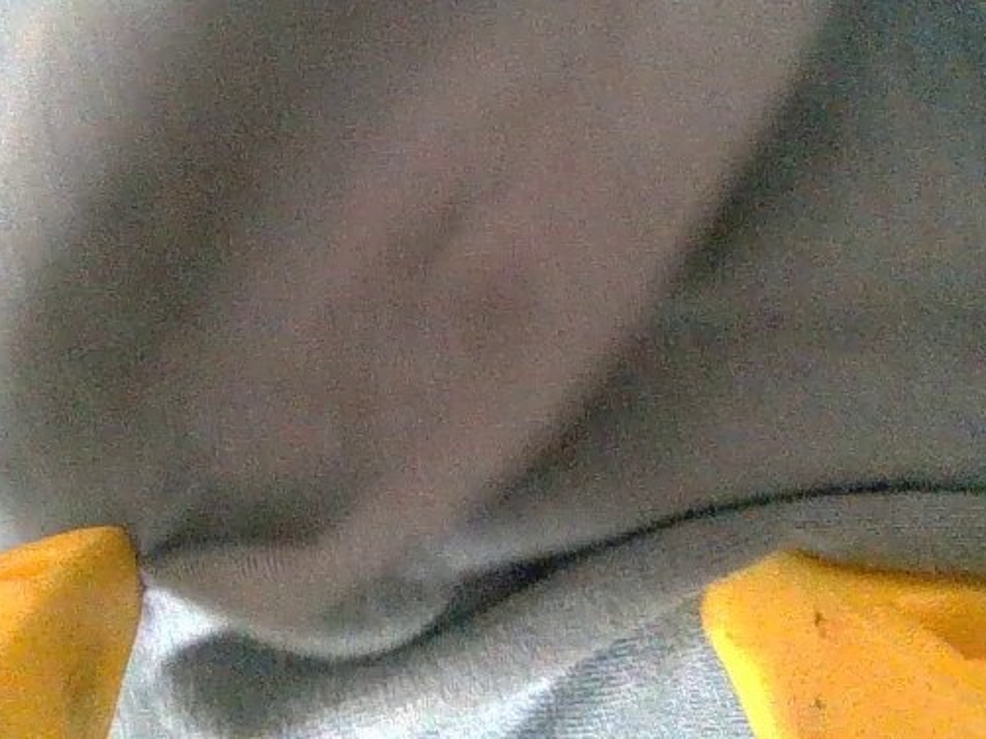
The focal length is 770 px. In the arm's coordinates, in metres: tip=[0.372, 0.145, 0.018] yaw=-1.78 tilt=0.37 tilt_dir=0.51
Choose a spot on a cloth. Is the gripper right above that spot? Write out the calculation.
Cloth: at (831, 390)
Going straight down, the gripper lands at: (433, 559)
Error right in the picture ~ 0.043 m
Error up in the picture ~ 0.022 m
Picture right, in the arm's axes = (cos(yaw), sin(yaw)) = (cos(-1.78), sin(-1.78)) = (-0.208, -0.978)
Picture up, in the arm's axes = (-sin(yaw), cos(yaw)) = (0.978, -0.208)
Move = error right * picture right + error up * picture up = 0.043 * (-0.208, -0.978) + 0.022 * (0.978, -0.208) = (0.013, -0.047) m
New position = tip + move = (0.372, 0.145) + (0.013, -0.047) = (0.385, 0.098) m
Length of the move = sqrt(0.013**2 + (-0.047)**2) = 0.049 m
Lined up (within 0.02 m)? 0.049 >= 0.02, so no
